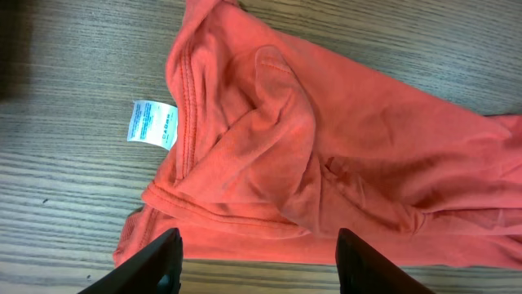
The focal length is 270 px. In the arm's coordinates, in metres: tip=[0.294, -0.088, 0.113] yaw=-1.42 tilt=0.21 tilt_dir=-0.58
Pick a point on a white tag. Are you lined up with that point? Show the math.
White tag: at (152, 126)
Spot straight below the gripper: (241, 159)
Error right in the image ≈ -0.064 m
Error up in the image ≈ 0.017 m
Image right, in the arm's axes = (cos(yaw), sin(yaw)) = (cos(-1.42), sin(-1.42)) = (0.150, -0.989)
Image up, in the arm's axes = (-sin(yaw), cos(yaw)) = (0.989, 0.150)
Move = error right × image right + error up × image up = -0.064 × (0.150, -0.989) + 0.017 × (0.989, 0.150) = (0.007, 0.066) m
Goal = tip + move = (0.294, -0.088) + (0.007, 0.066) = (0.301, -0.022) m
Distance to move = √(0.007² + 0.066²) = 0.066 m
Lined up (within 0.02 m)? 0.066 ≥ 0.02, so no
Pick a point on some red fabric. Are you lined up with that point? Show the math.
Red fabric: at (320, 149)
Spot straight below the gripper: (241, 159)
Error right in the image ≈ 0.065 m
Error up in the image ≈ -0.004 m
Image right, in the arm's axes = (cos(yaw), sin(yaw)) = (cos(-1.42), sin(-1.42)) = (0.150, -0.989)
Image up, in the arm's axes = (-sin(yaw), cos(yaw)) = (0.989, 0.150)
Move = error right × image right + error up × image up = 0.065 × (0.150, -0.989) + (-0.004) × (0.989, 0.150) = (0.006, -0.065) m
Goal = tip + move = (0.294, -0.088) + (0.006, -0.065) = (0.300, -0.153) m
Distance to move = √(0.006² + (-0.065)²) = 0.065 m
Lined up (within 0.02 m)? 0.065 ≥ 0.02, so no
